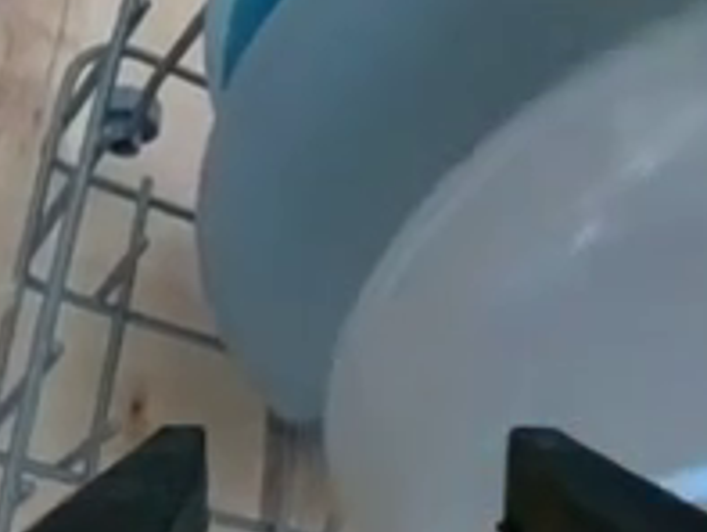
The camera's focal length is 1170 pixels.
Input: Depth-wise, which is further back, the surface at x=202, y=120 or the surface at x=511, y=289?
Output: The surface at x=202, y=120.
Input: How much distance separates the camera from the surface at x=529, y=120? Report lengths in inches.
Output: Roughly 6.7 inches.
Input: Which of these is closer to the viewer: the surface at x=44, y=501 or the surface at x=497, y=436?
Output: The surface at x=497, y=436.
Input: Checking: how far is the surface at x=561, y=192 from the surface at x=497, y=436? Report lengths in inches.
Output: Roughly 1.9 inches.
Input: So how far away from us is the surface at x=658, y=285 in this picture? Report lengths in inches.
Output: Roughly 6.9 inches.
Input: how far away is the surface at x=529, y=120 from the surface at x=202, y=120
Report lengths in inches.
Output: Roughly 12.8 inches.
